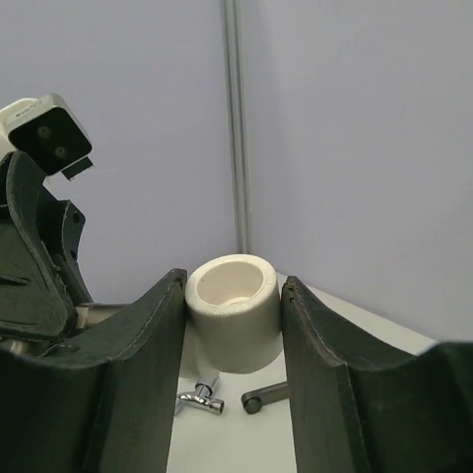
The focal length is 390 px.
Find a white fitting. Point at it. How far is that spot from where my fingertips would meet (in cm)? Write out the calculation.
Where the fingertips would meet: at (232, 282), depth ~ 14.9 cm
White fitting: at (243, 314), depth ~ 12.3 cm
Ahead = object depth - fingertip depth = 12.3 - 14.9 = -2.6 cm
Right of the fingertips ~ 0.4 cm
Down from the fingertips ~ 0.7 cm
Distance = sqrt(ahead**2 + right**2 + down**2) = sqrt((-2.6)**2 + 0.4**2 + 0.7**2) = 2.7 cm
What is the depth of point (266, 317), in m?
0.13
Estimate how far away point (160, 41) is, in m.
0.74
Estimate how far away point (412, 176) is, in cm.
61.6
